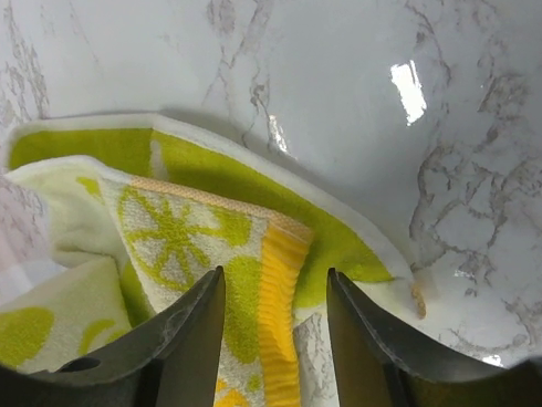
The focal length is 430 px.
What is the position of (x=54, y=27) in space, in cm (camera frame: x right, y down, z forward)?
(-10.5, -8.6, 21.4)

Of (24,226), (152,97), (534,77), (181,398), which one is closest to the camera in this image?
(181,398)

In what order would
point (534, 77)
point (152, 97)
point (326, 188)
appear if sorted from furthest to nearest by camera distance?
point (152, 97) > point (326, 188) > point (534, 77)

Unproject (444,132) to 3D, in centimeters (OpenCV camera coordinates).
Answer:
(5.0, -2.1, 12.5)

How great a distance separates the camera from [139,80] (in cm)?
19.3

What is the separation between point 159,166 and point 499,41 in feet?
0.460

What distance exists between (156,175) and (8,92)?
137 millimetres

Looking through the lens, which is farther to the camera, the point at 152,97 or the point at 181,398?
the point at 152,97

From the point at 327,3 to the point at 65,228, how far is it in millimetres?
207

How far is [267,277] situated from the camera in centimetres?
17.0

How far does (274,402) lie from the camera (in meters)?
0.194

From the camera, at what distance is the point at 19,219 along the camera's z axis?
336 millimetres

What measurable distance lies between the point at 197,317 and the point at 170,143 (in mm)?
104

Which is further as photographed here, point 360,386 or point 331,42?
point 331,42

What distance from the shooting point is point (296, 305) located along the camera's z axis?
0.180 metres

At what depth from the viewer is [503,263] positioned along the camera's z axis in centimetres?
12.9

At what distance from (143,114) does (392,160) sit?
11.6 cm

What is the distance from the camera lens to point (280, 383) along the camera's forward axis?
7.65 inches

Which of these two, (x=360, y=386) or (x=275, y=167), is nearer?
(x=360, y=386)

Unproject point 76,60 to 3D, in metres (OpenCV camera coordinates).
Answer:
(-0.094, -0.070, 0.214)

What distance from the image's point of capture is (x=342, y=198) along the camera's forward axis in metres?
0.154

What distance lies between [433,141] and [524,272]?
0.048 metres

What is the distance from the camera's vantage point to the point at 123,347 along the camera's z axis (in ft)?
0.271
